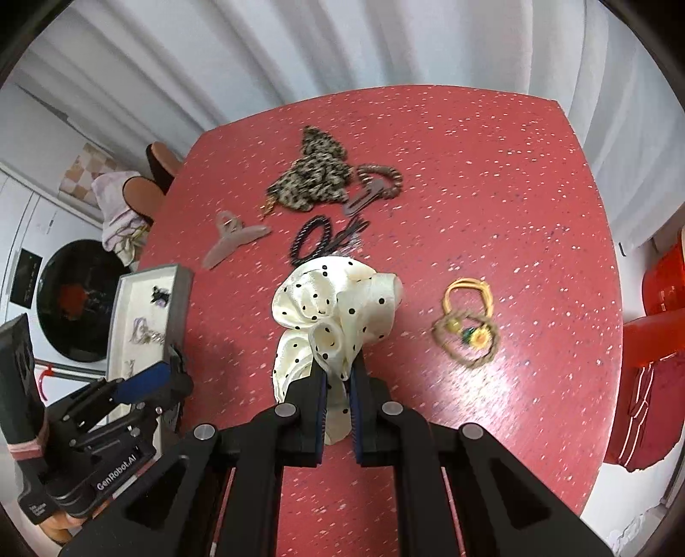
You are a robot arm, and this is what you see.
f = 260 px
[INFO] viewer distance to the spot at 150,255: 0.415 m
[INFO] closer: the spot at 171,316 or the spot at 115,311: the spot at 171,316
[INFO] distance the spot at 412,470 to the spot at 115,311: 0.538 m
[INFO] depth reading for the spot at 296,327: 0.138 m
[INFO] the spot at 413,84 depth from viewpoint: 0.344 m
[INFO] the spot at 221,340 vs the spot at 412,470 nearer: the spot at 412,470
